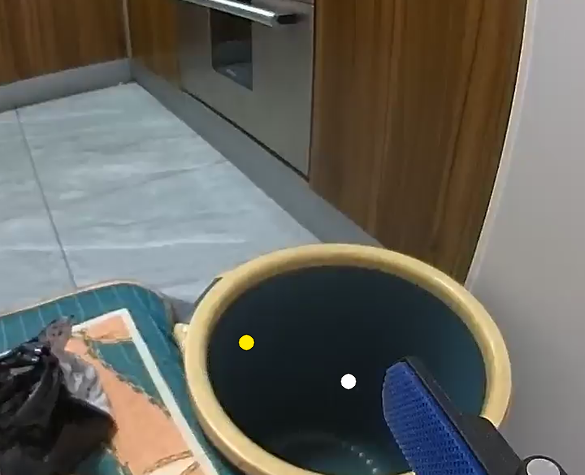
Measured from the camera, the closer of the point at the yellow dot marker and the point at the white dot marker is the point at the yellow dot marker.
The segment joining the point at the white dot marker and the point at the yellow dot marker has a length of 15.3cm.
